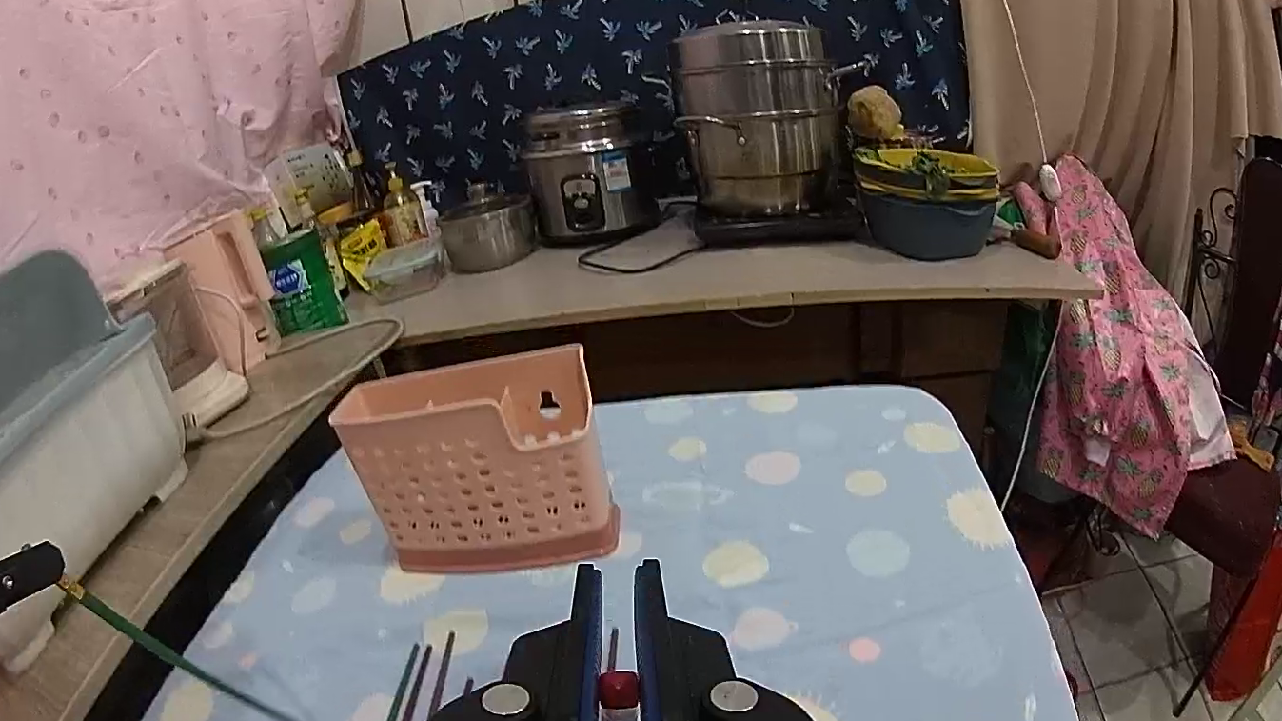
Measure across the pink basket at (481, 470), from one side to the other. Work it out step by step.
True span: about 16.0 cm
Opposite edges: (455, 366), (493, 571)
Apparent span = sqrt((493 - 455)^2 + (571 - 366)^2) = 208 px
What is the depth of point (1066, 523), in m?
1.01
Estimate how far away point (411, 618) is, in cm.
41.3
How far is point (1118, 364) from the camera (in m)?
0.68
